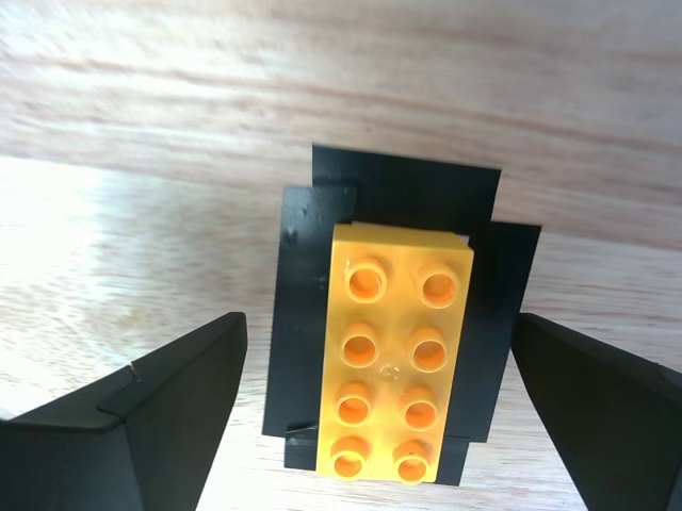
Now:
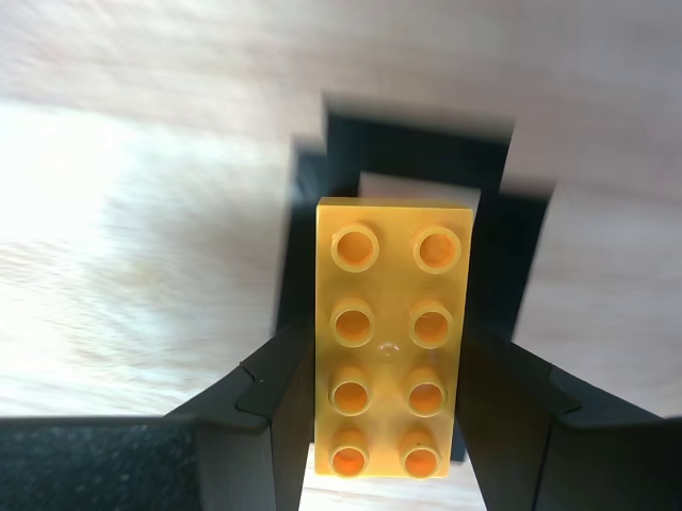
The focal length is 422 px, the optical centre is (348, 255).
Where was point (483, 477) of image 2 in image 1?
on the gripper
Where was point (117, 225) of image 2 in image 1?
[118, 273]
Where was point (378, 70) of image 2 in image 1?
[368, 126]
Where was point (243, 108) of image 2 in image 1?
[237, 162]
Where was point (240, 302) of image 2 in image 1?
hidden
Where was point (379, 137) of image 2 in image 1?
[369, 189]
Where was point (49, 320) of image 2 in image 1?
[54, 363]
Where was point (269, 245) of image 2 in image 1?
[264, 291]
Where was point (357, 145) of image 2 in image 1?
[348, 197]
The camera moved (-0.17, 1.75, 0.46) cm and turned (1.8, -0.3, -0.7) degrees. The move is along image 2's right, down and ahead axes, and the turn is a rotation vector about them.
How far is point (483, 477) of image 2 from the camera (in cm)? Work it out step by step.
Same point in image 1: it moves with the camera, so can't triangulate
Estimated depth ≈ 8.2 cm
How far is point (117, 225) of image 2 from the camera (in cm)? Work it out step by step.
Same point in image 1: (118, 273)
Lens distortion: small
Without the rotation = (118, 273) rotated by (-1.8, 0.3, 0.7) degrees = (120, 283)
Disparity in y = 283 - 225 = 58 px
Pixels from centre = 283 - 255 = 28 px
Depth = (focal length * move down - pixels from centre * move ahead) / disparity = (422 * 1.75 - 28 * 0.46) / 58 = (738.5 - 12.88) / 58 = 725.62 / 58 = 12.5 cm
